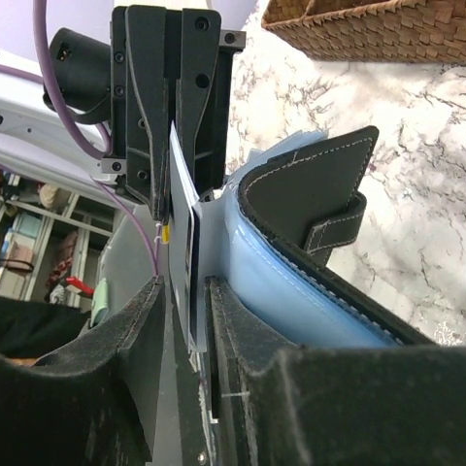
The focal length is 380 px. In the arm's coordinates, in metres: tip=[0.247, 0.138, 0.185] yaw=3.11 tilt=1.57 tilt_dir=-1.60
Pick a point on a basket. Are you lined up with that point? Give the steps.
Basket: pixel (414, 31)
Where the gripper would land if lowered straight down: (189, 286)
Offset right in the picture ~ 0.095 m
Offset up in the picture ~ 0.197 m
Picture right, in the arm's axes = (cos(yaw), sin(yaw)) = (cos(3.11), sin(3.11)) = (-1.000, 0.032)
Picture up, in the arm's axes = (-sin(yaw), cos(yaw)) = (-0.032, -1.000)
Move = offset right * picture right + offset up * picture up = 0.095 * (-1.000, 0.032) + 0.197 * (-0.032, -1.000) = (-0.101, -0.194) m
Goal = tip + move = (0.247, 0.138) + (-0.101, -0.194) = (0.146, -0.056) m
Length of the move = sqrt((-0.101)**2 + (-0.194)**2) = 0.219 m
Lined up (within 0.02 m)? 0.219 >= 0.02, so no
